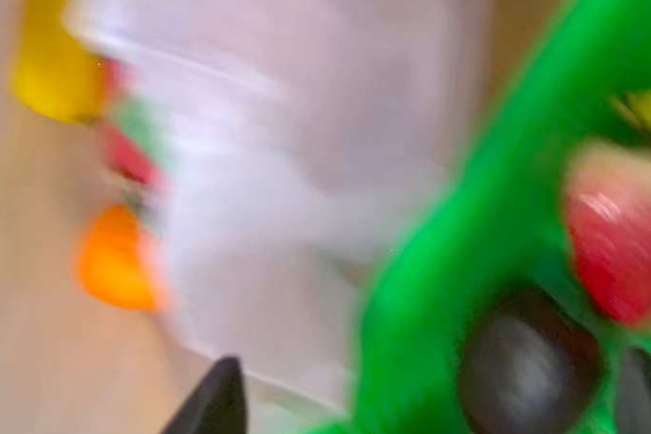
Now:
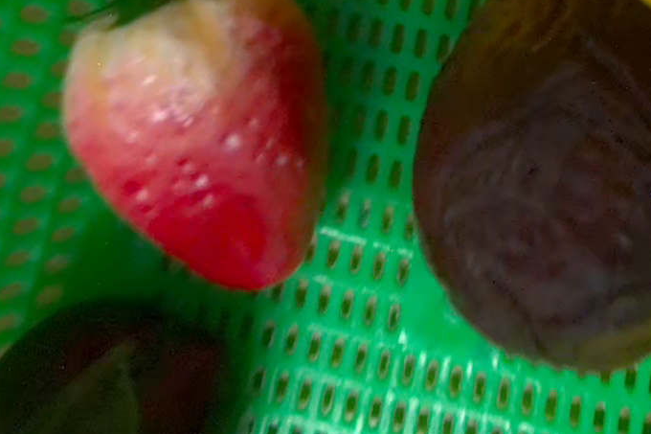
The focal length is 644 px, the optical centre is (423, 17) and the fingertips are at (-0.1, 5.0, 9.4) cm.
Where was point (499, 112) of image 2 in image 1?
out of view
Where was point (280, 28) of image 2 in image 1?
out of view
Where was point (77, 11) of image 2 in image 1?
[585, 131]
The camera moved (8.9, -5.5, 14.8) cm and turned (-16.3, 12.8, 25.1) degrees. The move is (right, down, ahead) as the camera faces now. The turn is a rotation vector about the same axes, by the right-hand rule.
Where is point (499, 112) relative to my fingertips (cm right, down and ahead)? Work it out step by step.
Same point in image 1: out of view, so can't triangulate
Depth ≈ 11.2 cm
Right of the camera ≈ 1.3 cm
Down from the camera ≈ 1.5 cm
Offset = (right, down, depth) - fingertips = (1.3, 1.5, 11.2) - (-0.1, 5.0, 9.4) = (1.4, -3.5, 1.8) cm
Is that point where the fingertips would close? no
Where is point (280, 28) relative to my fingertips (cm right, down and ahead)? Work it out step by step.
Same point in image 1: out of view, so can't triangulate
Depth ≈ 14.9 cm
Right of the camera = (x - centre x) · depth / focal length = (280 - 423) · 14.9 / 644 = -3.3 cm
Down from the camera = (y - centre y) · depth / focal length = (28 - 17) · 14.9 / 644 = 0.3 cm
Offset = (right, down, depth) - fingertips = (-3.3, 0.3, 14.9) - (-0.1, 5.0, 9.4) = (-3.2, -4.7, 5.5) cm
Is that point where the fingertips would close? no
